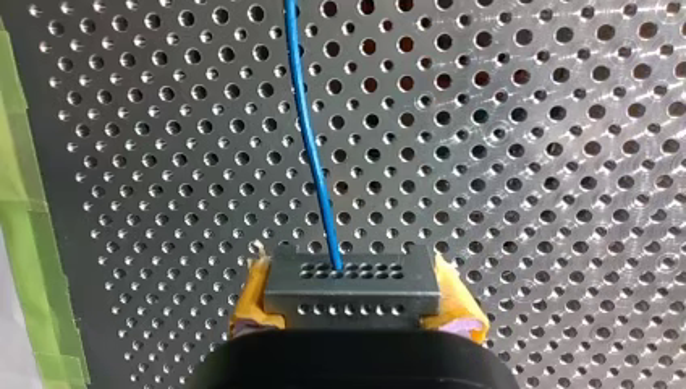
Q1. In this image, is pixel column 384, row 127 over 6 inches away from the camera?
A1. Yes

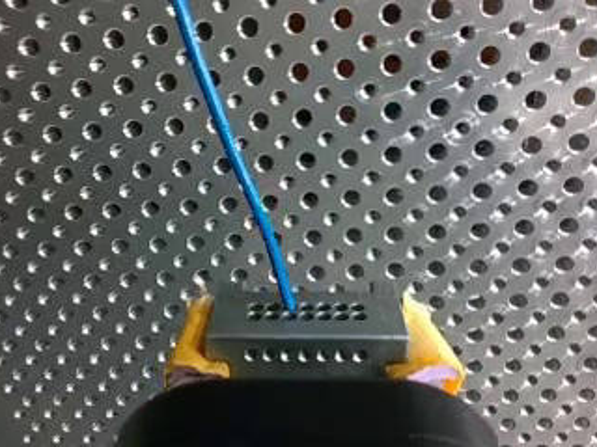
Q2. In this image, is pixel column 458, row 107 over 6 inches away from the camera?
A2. Yes

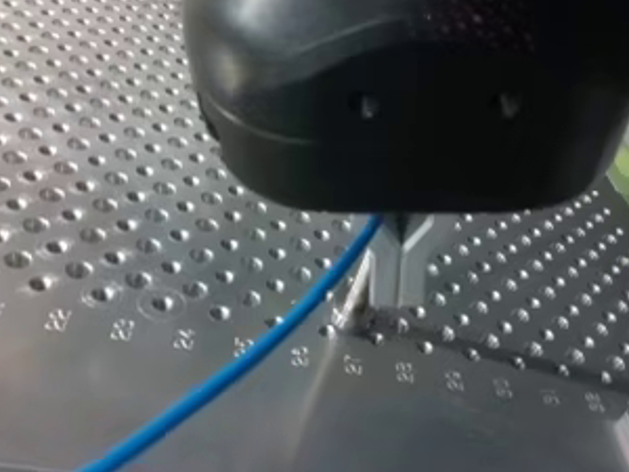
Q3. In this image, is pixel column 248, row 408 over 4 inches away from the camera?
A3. Yes

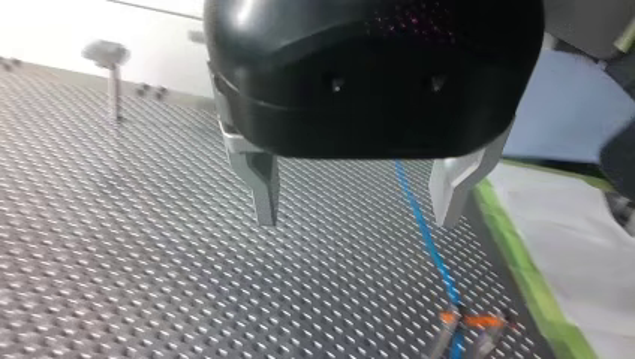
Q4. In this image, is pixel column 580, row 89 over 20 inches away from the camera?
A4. Yes

